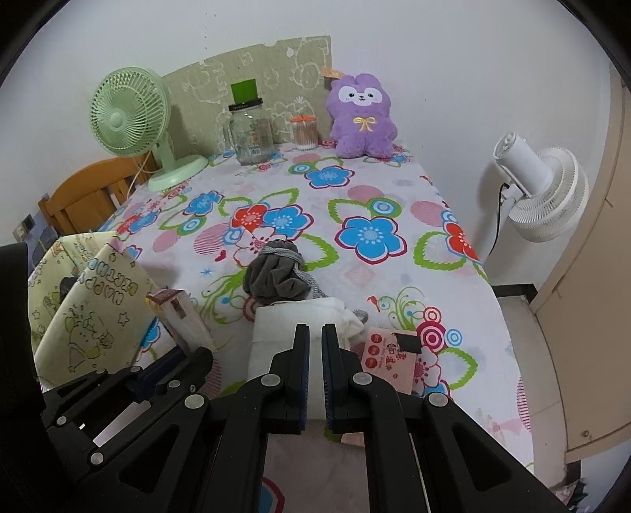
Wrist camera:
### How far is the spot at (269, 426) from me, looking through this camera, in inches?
about 2.6 in

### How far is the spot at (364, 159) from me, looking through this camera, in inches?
about 17.5 in

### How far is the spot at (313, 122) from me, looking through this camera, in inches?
about 18.3 in

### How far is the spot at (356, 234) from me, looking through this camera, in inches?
about 10.9 in

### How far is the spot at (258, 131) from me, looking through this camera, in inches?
about 17.0 in

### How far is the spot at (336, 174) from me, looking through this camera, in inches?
about 15.7 in

